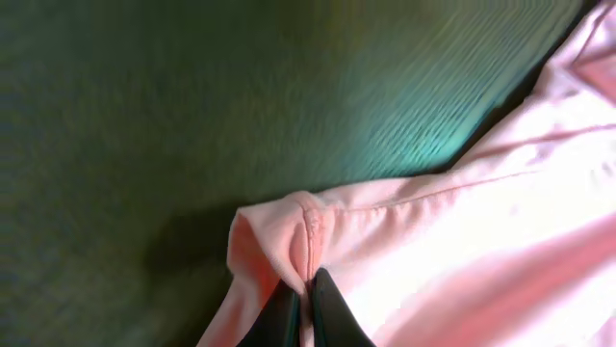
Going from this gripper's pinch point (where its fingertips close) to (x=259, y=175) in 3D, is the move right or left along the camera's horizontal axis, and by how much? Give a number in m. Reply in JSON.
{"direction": "left", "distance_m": 0.018}

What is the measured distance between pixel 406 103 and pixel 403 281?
0.079 m

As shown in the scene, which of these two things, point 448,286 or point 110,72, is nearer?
point 110,72

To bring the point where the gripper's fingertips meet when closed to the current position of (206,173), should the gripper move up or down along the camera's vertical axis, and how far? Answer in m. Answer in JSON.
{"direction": "up", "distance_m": 0.034}

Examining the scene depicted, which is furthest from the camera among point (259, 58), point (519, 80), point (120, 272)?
point (519, 80)

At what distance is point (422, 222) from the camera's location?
12.7 centimetres

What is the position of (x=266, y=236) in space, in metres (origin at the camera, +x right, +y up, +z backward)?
(-0.014, -0.020, -0.102)

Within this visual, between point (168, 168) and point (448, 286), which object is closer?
point (168, 168)

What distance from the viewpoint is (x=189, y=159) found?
11.5 cm

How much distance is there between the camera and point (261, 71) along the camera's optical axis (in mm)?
127

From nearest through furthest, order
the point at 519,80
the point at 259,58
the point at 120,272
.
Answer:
the point at 120,272 → the point at 259,58 → the point at 519,80

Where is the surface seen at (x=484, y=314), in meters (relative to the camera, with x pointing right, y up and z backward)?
(0.077, -0.061, -0.135)

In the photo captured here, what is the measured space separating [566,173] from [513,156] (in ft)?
0.110

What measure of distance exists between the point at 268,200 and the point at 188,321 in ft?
0.166

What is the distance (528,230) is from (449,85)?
3.10 inches

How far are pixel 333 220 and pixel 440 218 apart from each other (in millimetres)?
47

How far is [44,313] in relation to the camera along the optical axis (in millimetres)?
97

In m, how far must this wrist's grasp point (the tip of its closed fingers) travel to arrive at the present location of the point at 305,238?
0.017

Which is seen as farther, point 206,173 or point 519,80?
point 519,80

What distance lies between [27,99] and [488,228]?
0.604 feet

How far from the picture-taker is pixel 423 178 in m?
0.134

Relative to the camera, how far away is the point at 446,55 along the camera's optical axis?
0.156m

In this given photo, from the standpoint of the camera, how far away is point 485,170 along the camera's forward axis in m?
0.138

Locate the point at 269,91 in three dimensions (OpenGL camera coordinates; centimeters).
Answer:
(-1.6, 3.4, -12.7)

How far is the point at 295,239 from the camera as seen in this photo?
0.106m

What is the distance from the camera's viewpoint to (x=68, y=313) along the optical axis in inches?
3.90

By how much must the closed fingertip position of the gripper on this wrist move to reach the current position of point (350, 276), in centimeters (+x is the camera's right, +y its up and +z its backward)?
(1.7, -0.4, -2.2)
